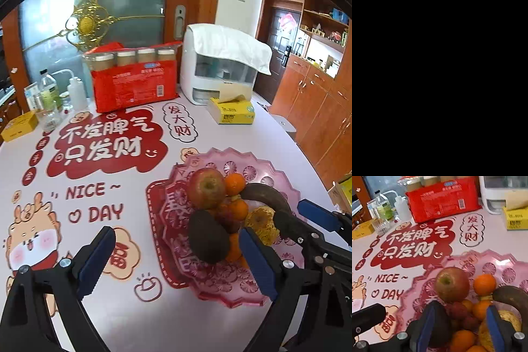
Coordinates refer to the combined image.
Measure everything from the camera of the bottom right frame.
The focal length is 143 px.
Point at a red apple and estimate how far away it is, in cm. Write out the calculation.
Position in the image: (451, 284)
Edges: (433, 287), (469, 282)
Size in the image = sqrt((469 - 433)^2 + (287 - 282)^2) = 36 px
True size ≈ 6.3 cm
Distance = focal length * true size / size in the image = 143 * 6.3 / 36 = 25.0 cm
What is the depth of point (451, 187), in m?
0.48
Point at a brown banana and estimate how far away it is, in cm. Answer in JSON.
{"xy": [520, 299], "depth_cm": 21.5}
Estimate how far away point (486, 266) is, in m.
0.29
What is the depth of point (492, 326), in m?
0.10
